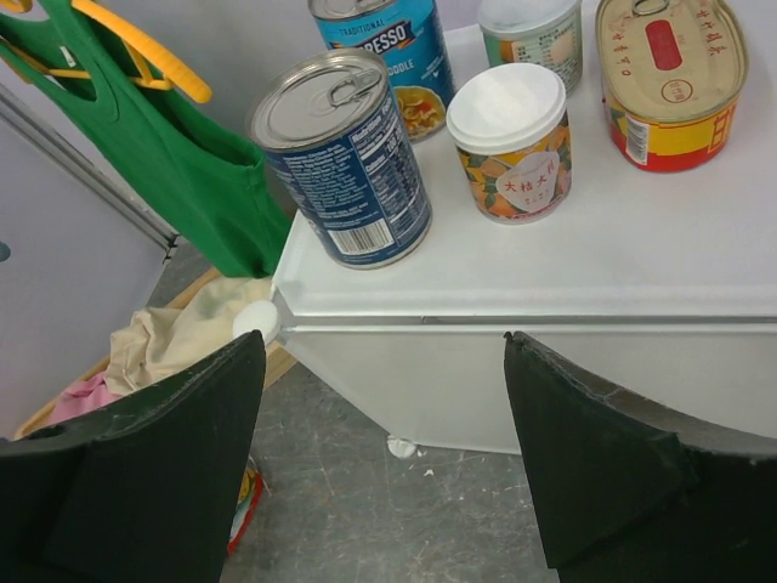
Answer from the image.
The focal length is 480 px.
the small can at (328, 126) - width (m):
0.075
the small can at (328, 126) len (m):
0.132
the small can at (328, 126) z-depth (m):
0.243
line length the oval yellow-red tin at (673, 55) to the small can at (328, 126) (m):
0.211
